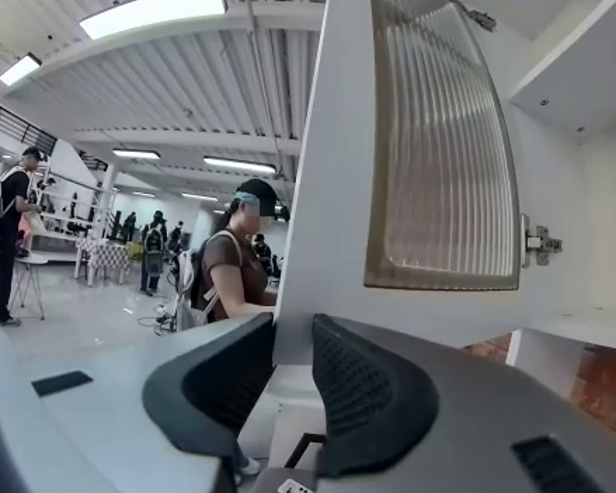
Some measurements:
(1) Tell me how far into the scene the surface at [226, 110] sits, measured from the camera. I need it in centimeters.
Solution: 220.6 centimeters
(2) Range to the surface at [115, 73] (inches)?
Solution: 54.9 inches
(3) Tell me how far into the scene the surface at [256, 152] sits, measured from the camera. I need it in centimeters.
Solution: 317.9 centimeters
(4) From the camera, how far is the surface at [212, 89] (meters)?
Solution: 1.813 meters
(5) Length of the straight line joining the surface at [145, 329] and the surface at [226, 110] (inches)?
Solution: 122.1 inches
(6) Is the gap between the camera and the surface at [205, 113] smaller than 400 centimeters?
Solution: Yep
